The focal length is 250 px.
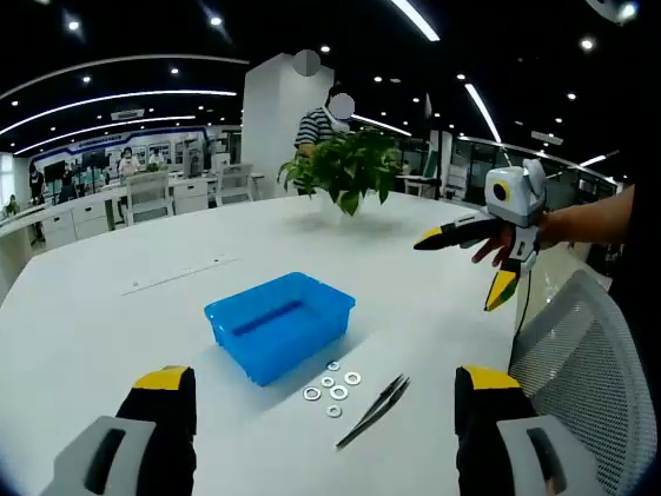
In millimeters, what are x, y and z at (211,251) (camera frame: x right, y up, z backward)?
(-304, -7, -587)

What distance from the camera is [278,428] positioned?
0.622 ft

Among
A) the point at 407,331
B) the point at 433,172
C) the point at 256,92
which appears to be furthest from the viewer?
the point at 256,92

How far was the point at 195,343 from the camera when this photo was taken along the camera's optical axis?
0.284 meters

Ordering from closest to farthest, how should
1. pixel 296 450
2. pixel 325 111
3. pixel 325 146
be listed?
pixel 296 450 < pixel 325 146 < pixel 325 111

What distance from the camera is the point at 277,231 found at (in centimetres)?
76.4

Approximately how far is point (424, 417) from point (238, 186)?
3.047 metres

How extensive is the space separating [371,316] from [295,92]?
11.511 ft

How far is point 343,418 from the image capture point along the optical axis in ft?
0.677

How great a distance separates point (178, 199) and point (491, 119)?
230.70 inches

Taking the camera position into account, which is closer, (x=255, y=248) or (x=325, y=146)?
(x=255, y=248)

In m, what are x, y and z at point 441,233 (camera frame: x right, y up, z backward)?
(0.157, 0.021, -0.328)

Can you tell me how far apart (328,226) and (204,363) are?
2.139 feet

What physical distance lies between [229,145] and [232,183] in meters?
3.150

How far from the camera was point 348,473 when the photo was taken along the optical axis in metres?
0.148

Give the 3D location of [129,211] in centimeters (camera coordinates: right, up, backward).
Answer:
(-185.9, 36.7, -173.1)

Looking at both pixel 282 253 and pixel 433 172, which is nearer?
pixel 282 253

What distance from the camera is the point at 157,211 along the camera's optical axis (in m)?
1.998

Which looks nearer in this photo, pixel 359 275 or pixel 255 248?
pixel 359 275

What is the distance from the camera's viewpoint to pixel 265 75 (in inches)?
114.43

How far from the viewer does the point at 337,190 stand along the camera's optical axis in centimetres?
74.5

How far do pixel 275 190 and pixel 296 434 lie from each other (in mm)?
3154

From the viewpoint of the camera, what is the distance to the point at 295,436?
0.183 m
